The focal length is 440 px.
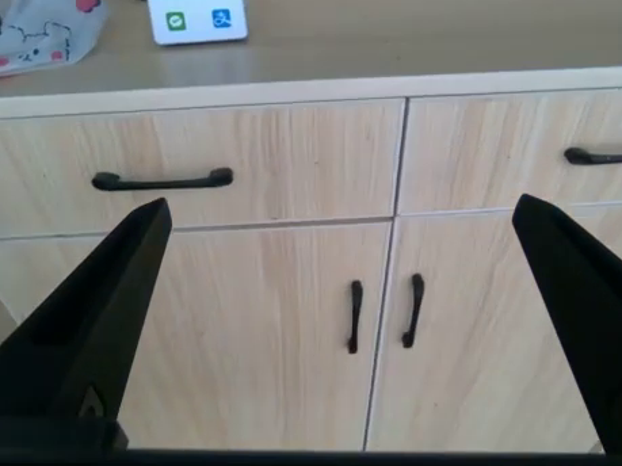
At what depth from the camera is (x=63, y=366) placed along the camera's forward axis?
2.68 inches

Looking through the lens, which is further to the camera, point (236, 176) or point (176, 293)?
point (176, 293)

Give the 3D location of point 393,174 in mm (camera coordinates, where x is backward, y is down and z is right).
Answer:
(-467, -62, 86)

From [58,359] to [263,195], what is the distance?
40.0 centimetres

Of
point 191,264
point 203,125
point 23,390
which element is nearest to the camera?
point 23,390

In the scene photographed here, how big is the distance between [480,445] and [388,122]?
80.2 centimetres

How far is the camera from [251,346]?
0.632m

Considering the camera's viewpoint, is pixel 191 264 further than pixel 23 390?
Yes

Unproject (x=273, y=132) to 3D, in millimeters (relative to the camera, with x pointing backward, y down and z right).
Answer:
(-417, -94, -36)

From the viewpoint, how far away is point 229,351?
24.93 inches

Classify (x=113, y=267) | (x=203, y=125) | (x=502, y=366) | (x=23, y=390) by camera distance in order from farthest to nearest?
(x=502, y=366) > (x=203, y=125) > (x=113, y=267) > (x=23, y=390)

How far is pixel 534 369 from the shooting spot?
77.2 cm

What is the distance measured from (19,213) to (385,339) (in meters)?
0.489

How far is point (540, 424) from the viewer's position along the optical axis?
3.006 ft

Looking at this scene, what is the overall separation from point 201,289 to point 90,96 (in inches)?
10.16

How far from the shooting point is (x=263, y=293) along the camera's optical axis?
1.855ft

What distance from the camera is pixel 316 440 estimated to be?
847mm

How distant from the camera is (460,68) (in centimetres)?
40.9

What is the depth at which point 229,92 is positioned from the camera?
38.5 cm

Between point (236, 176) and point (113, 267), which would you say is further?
point (236, 176)

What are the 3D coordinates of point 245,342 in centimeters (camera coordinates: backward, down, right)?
(-62.3, 15.3, -9.1)

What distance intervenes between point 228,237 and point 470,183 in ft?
0.902
